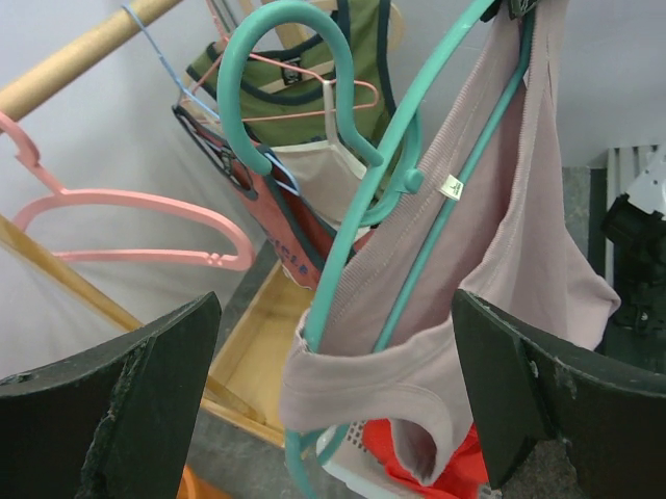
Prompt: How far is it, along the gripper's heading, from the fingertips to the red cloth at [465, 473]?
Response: 2.2cm.

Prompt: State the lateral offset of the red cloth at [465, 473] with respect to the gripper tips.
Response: Right by 15.4cm.

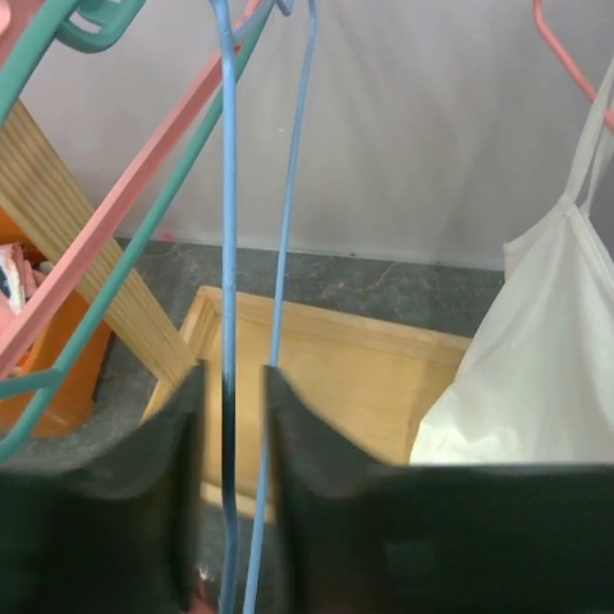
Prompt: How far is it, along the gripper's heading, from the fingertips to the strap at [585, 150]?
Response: 15.0cm.

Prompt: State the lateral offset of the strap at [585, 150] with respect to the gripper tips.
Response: Right by 18.3cm.

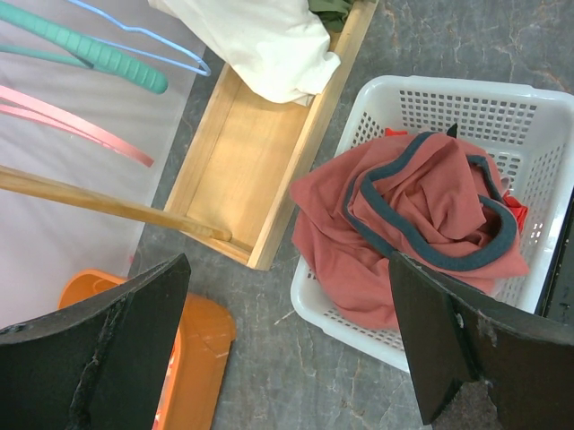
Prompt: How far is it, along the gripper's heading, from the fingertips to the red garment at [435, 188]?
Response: 17.6cm.

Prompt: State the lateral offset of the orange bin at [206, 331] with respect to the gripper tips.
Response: Left by 12.7cm.

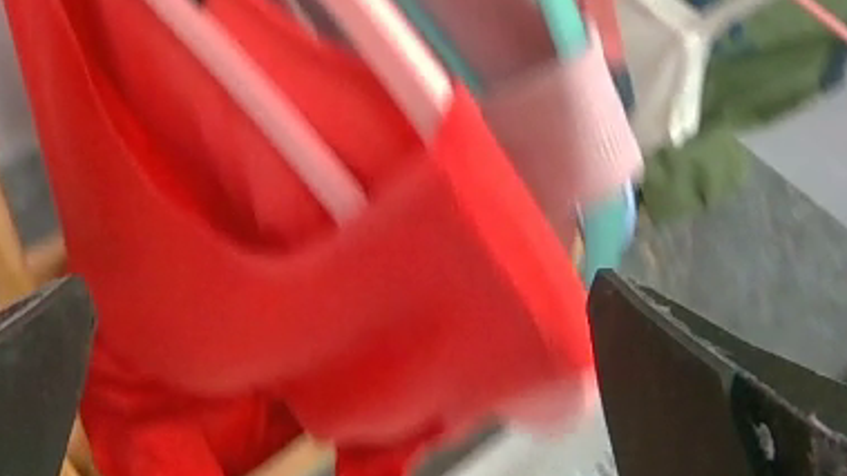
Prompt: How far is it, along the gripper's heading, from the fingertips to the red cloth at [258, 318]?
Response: 11.9cm.

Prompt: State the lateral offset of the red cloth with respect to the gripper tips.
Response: Left by 3.7cm.

